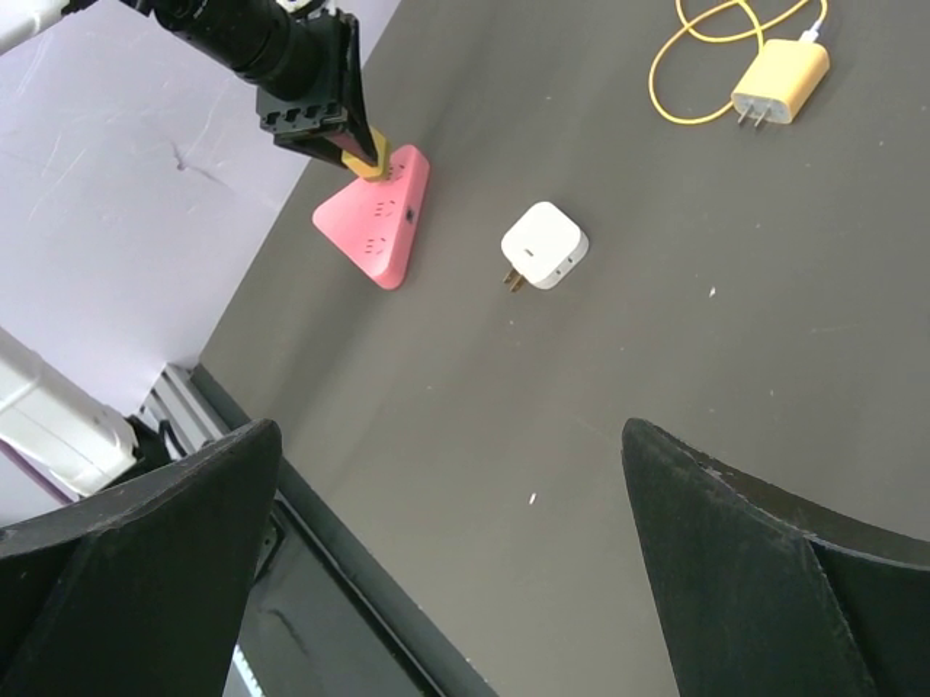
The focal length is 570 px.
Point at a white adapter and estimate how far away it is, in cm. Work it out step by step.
Pixel: (544, 246)
Edge pixels: (507, 282), (570, 219)
Size in pixels = sqrt((570 - 507)^2 + (282 - 219)^2) = 89 px
Physical size ≈ 7.3 cm
Distance = focal length * physical size / size in pixels = 570 * 7.3 / 89 = 46.8 cm
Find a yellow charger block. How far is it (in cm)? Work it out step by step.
Pixel: (786, 71)
Edge pixels: (753, 64), (805, 100)
Size in pixels = sqrt((805 - 753)^2 + (100 - 64)^2) = 63 px
Physical size ≈ 4.3 cm
Distance = focal length * physical size / size in pixels = 570 * 4.3 / 63 = 38.9 cm
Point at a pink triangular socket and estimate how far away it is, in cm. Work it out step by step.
Pixel: (369, 218)
Edge pixels: (348, 256), (427, 177)
Size in pixels = sqrt((427 - 348)^2 + (256 - 177)^2) = 112 px
Physical size ≈ 11.9 cm
Distance = focal length * physical size / size in pixels = 570 * 11.9 / 112 = 60.6 cm
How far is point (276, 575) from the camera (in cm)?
52.8
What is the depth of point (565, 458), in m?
0.40
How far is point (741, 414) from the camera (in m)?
0.34
